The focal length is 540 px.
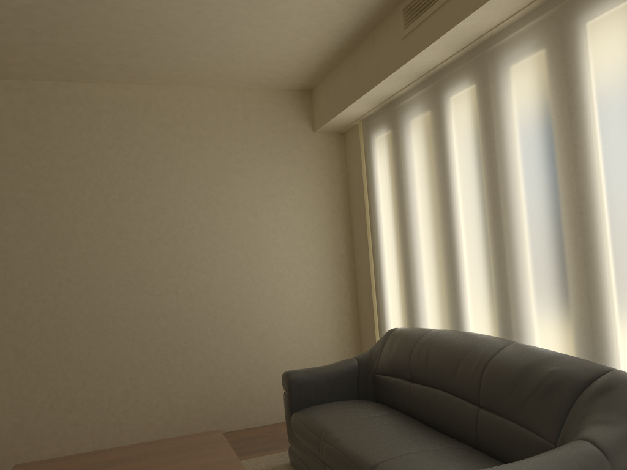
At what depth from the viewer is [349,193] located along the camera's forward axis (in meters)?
5.13

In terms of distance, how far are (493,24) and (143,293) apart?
3.27 meters

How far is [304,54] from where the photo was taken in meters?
4.20

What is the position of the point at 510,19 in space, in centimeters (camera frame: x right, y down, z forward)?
(104, -114, 287)

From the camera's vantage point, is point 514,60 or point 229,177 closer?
point 514,60

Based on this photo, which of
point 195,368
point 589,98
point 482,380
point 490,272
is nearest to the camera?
point 589,98

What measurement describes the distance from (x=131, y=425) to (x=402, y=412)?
2301 mm

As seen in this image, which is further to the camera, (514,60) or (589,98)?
(514,60)

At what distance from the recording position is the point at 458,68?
11.1ft

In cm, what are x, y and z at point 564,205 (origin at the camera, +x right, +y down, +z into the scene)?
(122, -14, 264)

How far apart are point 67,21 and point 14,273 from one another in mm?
1981

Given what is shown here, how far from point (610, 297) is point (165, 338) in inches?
132

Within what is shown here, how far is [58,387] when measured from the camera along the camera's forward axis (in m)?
4.24

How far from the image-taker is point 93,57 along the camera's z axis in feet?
13.0

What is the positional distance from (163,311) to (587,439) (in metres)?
3.41

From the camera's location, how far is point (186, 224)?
15.2 feet

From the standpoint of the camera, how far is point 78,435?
426cm

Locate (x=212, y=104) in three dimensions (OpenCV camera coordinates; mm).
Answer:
(-895, -1154, 4794)

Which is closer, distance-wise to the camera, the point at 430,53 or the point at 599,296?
the point at 599,296

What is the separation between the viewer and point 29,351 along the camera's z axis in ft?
13.7

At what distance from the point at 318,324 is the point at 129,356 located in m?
1.65

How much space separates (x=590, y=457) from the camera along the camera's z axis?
6.16 ft

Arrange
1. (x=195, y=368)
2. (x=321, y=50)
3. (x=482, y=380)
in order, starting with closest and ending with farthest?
1. (x=482, y=380)
2. (x=321, y=50)
3. (x=195, y=368)
